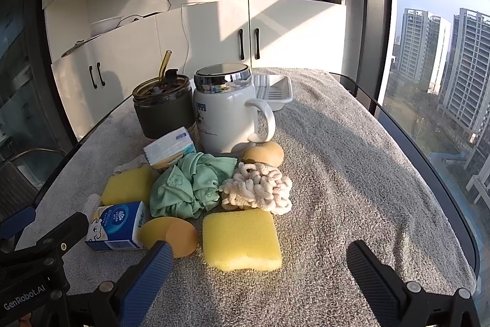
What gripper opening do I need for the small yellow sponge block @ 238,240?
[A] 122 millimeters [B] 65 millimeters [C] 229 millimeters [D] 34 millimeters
[B] 65 millimeters
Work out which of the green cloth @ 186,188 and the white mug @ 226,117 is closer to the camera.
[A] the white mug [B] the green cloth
[B] the green cloth
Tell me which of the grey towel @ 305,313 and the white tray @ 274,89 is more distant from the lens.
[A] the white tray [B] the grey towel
[A] the white tray
